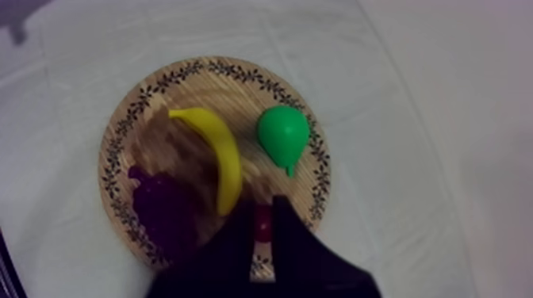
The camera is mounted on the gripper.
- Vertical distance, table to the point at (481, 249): 3.3 centimeters.
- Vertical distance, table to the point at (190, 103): 0.0 centimeters.
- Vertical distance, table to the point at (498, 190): 9.3 centimeters.
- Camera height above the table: 39.0 centimeters.
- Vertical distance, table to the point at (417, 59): 3.7 centimeters.
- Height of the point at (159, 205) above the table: 4.3 centimeters.
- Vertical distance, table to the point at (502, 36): 19.1 centimeters.
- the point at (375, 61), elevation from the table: 0.0 centimeters.
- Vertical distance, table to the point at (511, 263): 8.9 centimeters.
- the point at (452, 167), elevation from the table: 2.1 centimeters.
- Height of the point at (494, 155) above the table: 10.4 centimeters.
